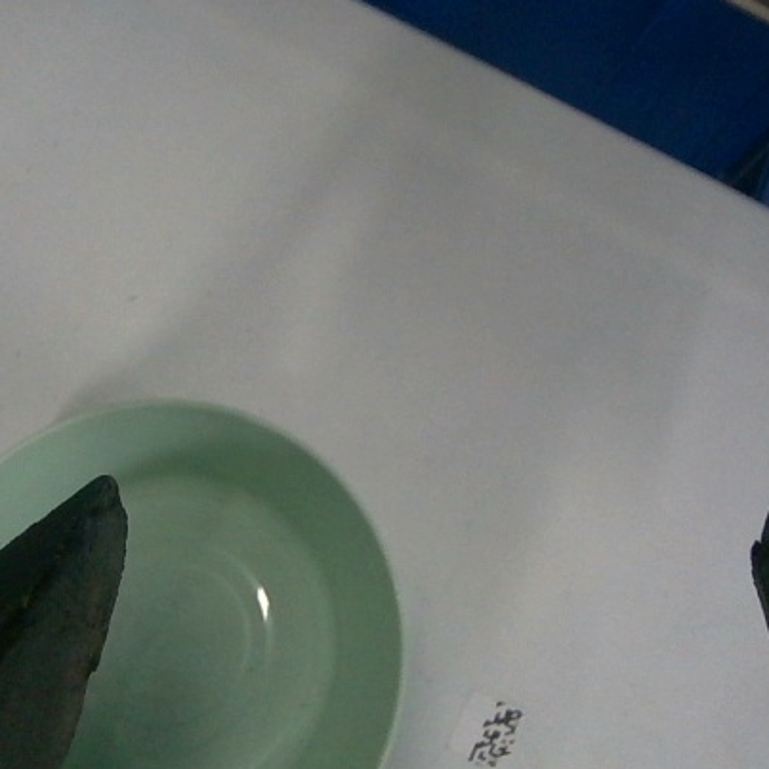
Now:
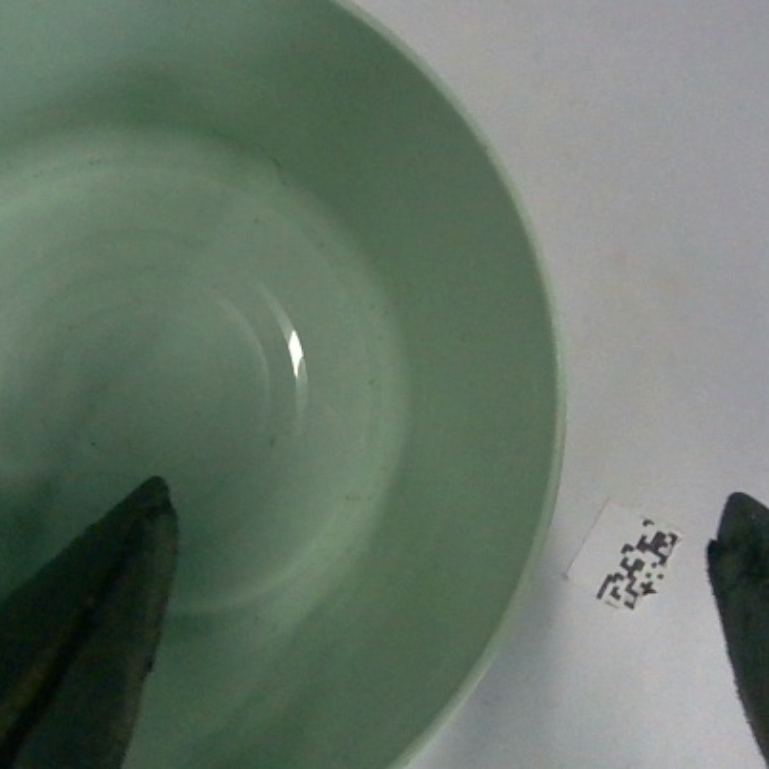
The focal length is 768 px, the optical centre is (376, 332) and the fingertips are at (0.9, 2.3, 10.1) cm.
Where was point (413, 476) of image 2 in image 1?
[339, 687]
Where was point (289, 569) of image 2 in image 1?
[264, 756]
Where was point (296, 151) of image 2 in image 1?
[262, 487]
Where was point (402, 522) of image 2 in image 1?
[333, 719]
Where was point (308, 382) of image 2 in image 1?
[273, 628]
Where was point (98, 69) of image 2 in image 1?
[147, 454]
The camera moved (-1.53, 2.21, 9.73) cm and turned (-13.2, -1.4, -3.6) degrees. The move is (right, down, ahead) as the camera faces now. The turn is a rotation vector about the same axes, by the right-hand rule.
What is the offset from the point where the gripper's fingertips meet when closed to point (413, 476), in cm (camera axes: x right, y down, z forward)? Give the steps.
Match in image 1: (339, 687)
Lens distortion: small
Without the rotation = (339, 687) rotated by (13.2, 1.4, 3.6) degrees = (345, 487)
Parallax in x = 345 - 413 = -68 px
Pixels from centre = 345 - 376 = -31 px
Depth = (focal length * move right - pixels from centre * move ahead) / parallax = (768 * (-1.53) - (-31) * 9.73) / (-68) = (-1175.04 - (-301.63)) / (-68) = -873.41 / (-68) = 12.8 cm
Right of the camera = (x - centre x) * depth / focal length = (413 - 376) * 12.8 / 768 = 0.6 cm
Down from the camera = (y - centre y) * depth / focal length = (476 - 332) * 12.8 / 768 = 2.4 cm
Offset = (right, down, depth) - fingertips = (0.6, 2.4, 12.8) - (0.9, 2.3, 10.1) = (-0.3, 0.1, 2.7) cm
Between the fingers? no
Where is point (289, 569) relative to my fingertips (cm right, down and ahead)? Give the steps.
Match in image 1: (264, 756)
Lens distortion: small, but the shift is too small to rely on once the turn is undone
Depth ~ 13.4 cm
Right of the camera = (x - centre x) * depth / focal length = (289 - 376) * 13.4 / 768 = -1.5 cm
Down from the camera = (y - centre y) * depth / focal length = (569 - 332) * 13.4 / 768 = 4.1 cm
Offset = (right, down, depth) - fingertips = (-1.5, 4.1, 13.4) - (0.9, 2.3, 10.1) = (-2.4, 1.8, 3.3) cm
Between the fingers? no
